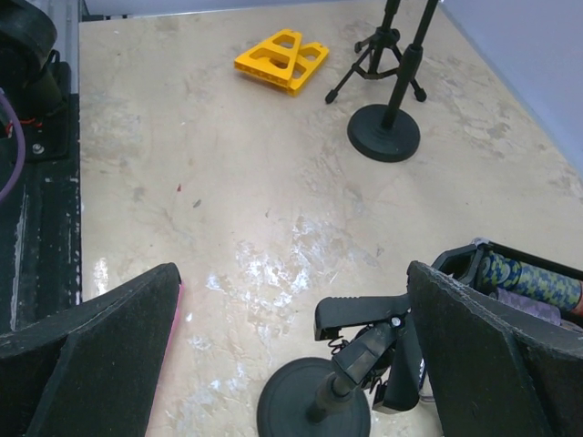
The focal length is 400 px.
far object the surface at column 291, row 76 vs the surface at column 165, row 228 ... the surface at column 291, row 76
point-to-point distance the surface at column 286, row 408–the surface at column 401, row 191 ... 12.6 inches
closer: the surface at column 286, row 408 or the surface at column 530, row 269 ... the surface at column 286, row 408
